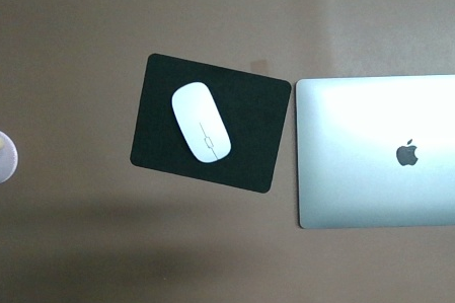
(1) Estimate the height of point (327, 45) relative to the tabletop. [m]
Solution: 0.000
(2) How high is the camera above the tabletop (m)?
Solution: 0.557
